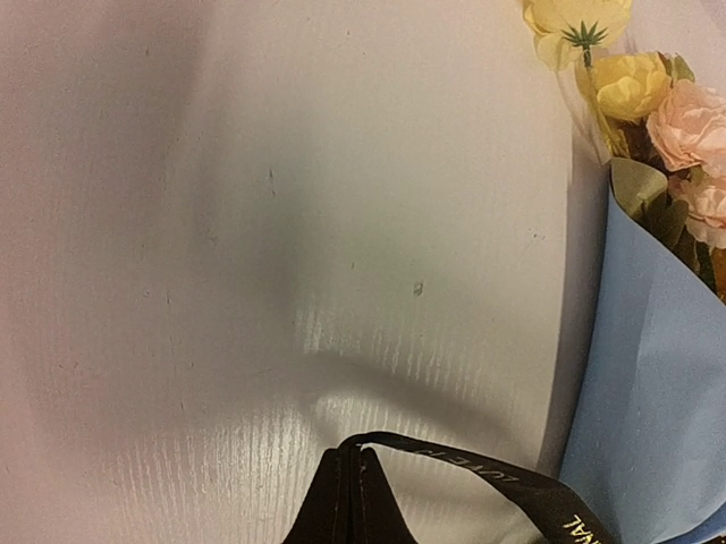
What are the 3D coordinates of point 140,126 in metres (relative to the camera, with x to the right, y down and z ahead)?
(-0.062, -0.040, 0.095)

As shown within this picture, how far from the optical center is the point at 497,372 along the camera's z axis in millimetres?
149

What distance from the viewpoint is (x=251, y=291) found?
111 millimetres

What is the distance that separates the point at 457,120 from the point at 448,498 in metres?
0.158

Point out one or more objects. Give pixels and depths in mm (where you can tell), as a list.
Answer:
- paper [652, 387]: 116 mm
- ribbon [511, 486]

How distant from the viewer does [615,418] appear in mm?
131

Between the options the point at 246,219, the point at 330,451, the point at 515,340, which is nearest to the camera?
the point at 330,451

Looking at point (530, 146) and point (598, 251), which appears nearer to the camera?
point (530, 146)

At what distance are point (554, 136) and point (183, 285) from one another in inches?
6.34

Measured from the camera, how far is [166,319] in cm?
10.3

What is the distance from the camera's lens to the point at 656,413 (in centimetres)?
11.1

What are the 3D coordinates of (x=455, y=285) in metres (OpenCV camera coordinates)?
(0.037, 0.007, 0.137)

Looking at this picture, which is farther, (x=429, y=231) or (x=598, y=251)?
(x=598, y=251)

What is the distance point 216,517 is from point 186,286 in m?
0.084

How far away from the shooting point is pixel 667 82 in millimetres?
127

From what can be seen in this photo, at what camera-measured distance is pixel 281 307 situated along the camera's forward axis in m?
0.115

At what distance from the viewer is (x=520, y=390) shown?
156 mm

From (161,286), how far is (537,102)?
163 millimetres
